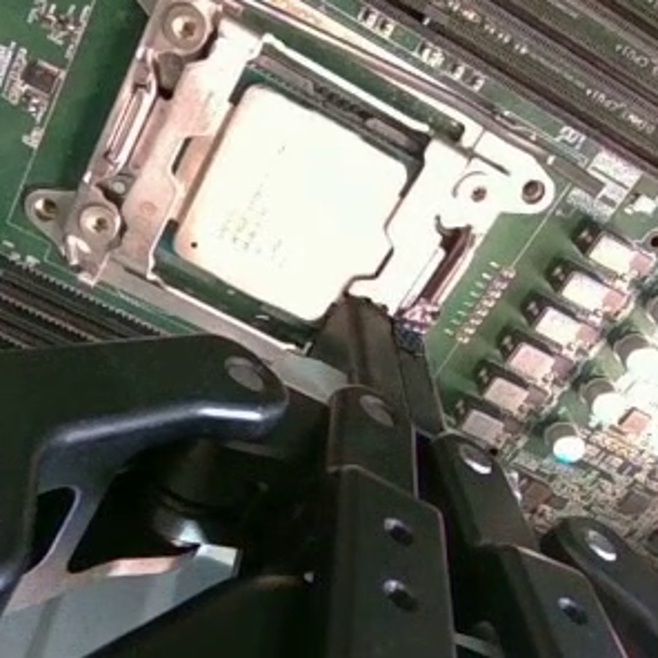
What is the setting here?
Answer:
It is a close-up view over a green computer circuit board.
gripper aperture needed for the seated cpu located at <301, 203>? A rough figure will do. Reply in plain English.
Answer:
In reality, the seated cpu located at <301, 203> is 4 centimetres wide.
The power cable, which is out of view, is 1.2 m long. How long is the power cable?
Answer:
The power cable is 1.2 m long.
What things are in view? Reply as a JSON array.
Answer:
["CPU", "CPU socket", "circuit board", "memory slots", "screws", "capacitors", "black gripper"]
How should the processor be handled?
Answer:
Hold it by its edges and avoid touching the contacts underneath.
